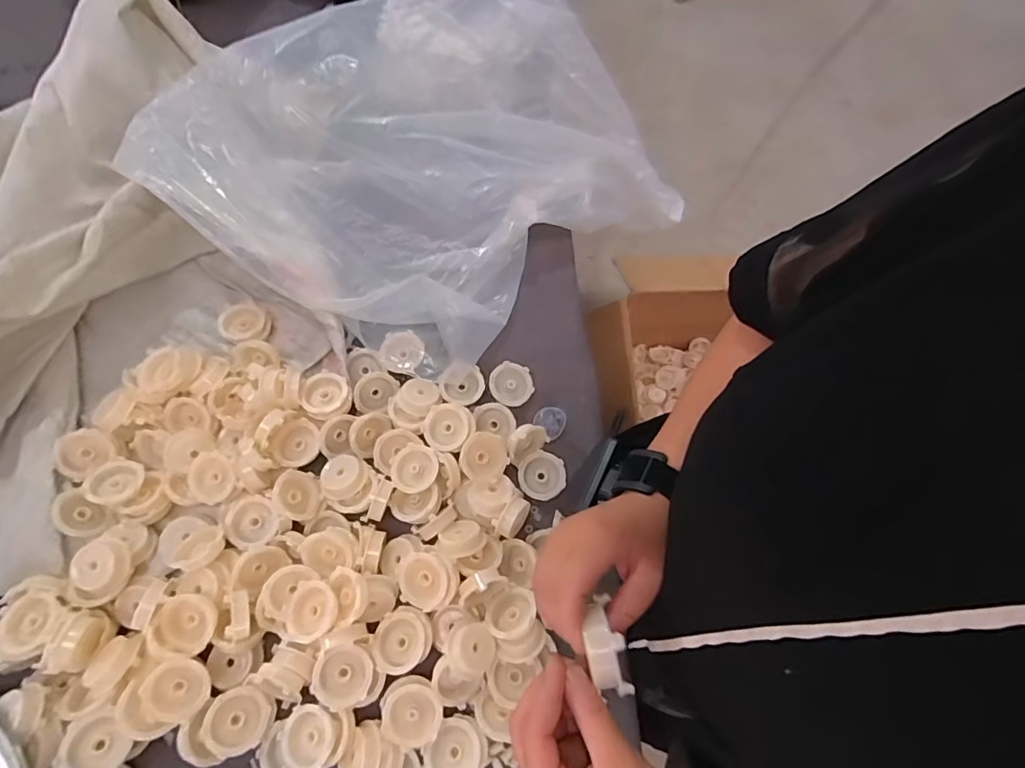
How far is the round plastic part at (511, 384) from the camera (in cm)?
62.4
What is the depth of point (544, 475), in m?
0.57
